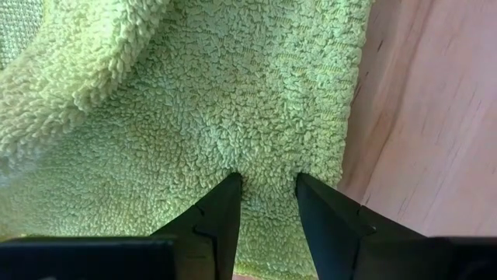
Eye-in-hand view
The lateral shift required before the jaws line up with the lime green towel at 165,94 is 45 millimeters to the left.
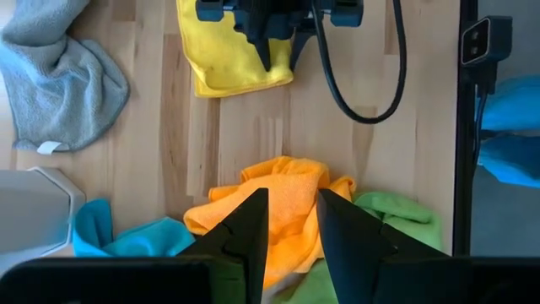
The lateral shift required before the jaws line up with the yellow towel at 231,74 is 65 millimeters to the left.
